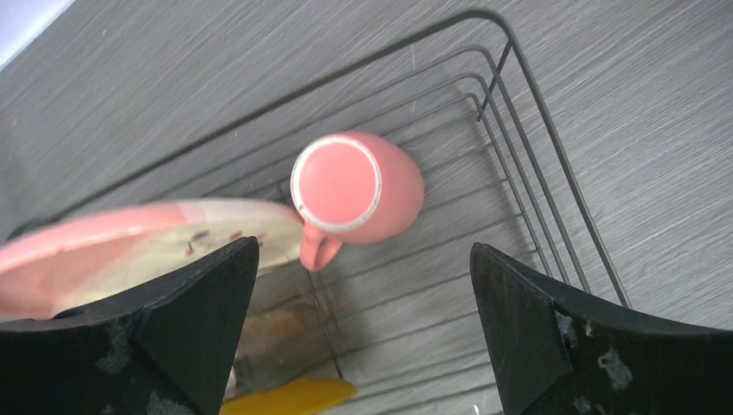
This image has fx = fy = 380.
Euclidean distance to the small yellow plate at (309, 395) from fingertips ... 14.6 centimetres
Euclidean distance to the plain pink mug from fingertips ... 7.5 centimetres
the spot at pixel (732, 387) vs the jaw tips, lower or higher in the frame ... lower
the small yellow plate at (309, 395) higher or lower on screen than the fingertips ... lower
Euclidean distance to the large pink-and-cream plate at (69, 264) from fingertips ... 18.0 centimetres
